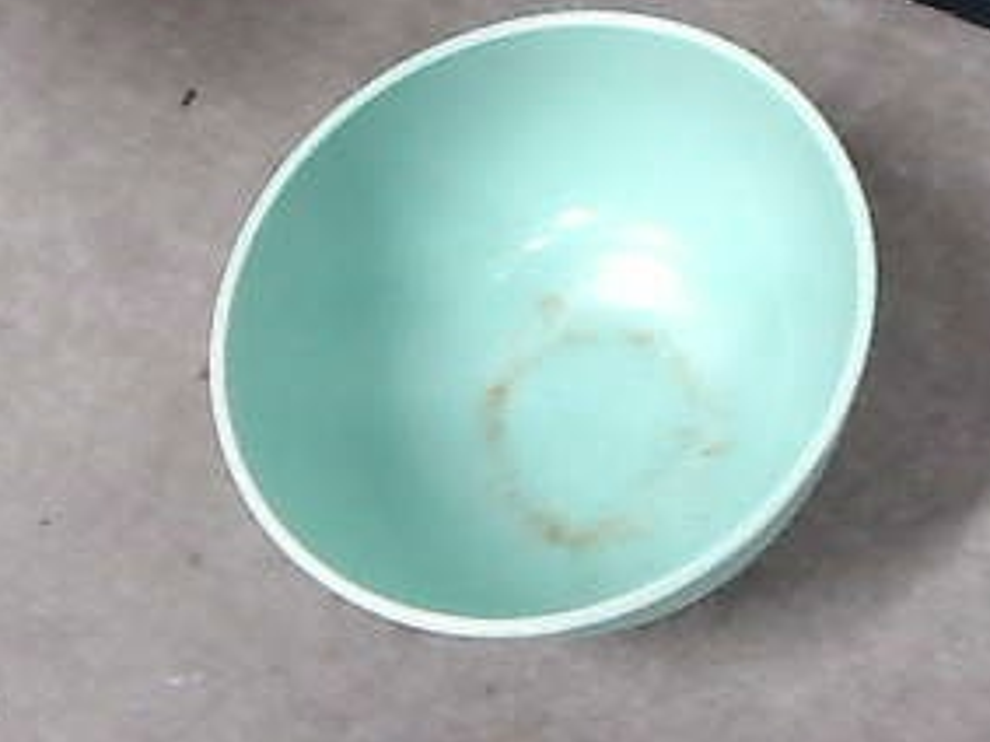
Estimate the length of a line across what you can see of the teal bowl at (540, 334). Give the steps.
Physical span ≈ 11.8 cm
Edge pixels: (215, 325), (869, 325)
Span in the image = 869 − 215 = 654 px
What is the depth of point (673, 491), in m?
0.310
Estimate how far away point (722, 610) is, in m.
0.302
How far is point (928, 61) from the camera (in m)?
0.329
